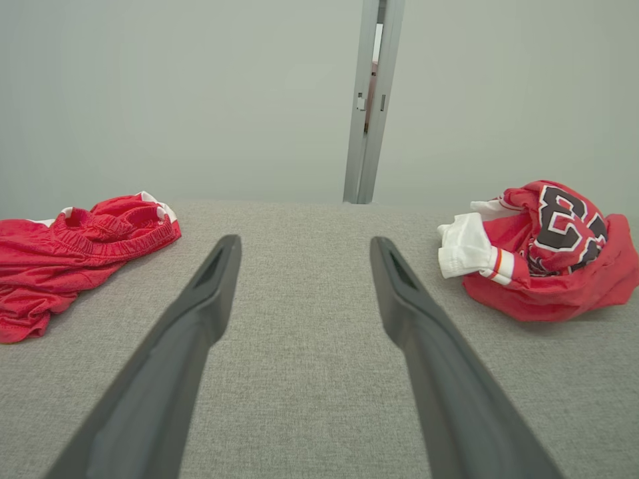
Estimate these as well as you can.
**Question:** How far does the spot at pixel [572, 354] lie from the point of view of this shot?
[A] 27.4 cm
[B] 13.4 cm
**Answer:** A

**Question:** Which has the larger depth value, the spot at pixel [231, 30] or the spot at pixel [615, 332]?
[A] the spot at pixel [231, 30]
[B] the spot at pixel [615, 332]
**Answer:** A

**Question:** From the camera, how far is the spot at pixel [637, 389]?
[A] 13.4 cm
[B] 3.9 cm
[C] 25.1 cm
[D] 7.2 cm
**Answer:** C

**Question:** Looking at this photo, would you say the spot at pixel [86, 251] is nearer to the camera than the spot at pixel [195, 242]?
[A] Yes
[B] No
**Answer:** A

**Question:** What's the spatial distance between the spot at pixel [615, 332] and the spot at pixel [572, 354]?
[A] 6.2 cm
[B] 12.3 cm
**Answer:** A

